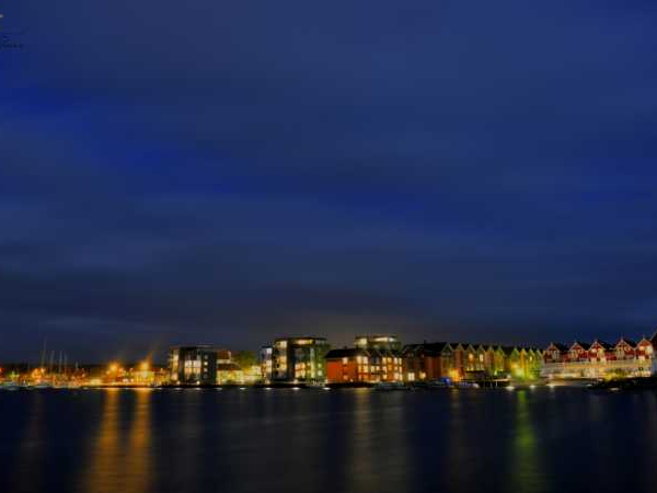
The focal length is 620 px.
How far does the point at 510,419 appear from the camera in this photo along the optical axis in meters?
58.6

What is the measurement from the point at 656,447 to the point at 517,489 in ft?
50.9

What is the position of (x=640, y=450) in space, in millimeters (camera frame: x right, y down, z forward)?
(17208, 11306, 34275)

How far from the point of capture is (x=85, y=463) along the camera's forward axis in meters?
34.2

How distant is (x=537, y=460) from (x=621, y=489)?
25.3 feet

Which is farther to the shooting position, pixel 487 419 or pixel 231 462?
pixel 487 419

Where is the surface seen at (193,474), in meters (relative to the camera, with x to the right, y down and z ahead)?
(-6.45, 10.91, 29.71)

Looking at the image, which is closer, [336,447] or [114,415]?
[336,447]

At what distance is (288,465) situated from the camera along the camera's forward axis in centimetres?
3222

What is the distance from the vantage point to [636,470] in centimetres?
2817

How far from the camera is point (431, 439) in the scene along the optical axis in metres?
42.6

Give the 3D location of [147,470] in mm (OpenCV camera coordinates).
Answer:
(-9096, 11267, 31290)

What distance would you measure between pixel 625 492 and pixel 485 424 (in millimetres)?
31014

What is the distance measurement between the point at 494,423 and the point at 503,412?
14.9 meters

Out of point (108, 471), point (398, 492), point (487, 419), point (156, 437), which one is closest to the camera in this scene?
point (398, 492)

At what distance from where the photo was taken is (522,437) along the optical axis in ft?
139

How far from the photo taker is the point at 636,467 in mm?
29025

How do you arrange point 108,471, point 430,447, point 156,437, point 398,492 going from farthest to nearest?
point 156,437
point 430,447
point 108,471
point 398,492

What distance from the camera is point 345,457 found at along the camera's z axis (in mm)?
34674

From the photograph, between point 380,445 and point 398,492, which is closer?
point 398,492

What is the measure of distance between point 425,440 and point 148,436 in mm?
21588

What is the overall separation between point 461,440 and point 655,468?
14640 mm

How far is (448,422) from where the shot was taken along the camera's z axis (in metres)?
57.0
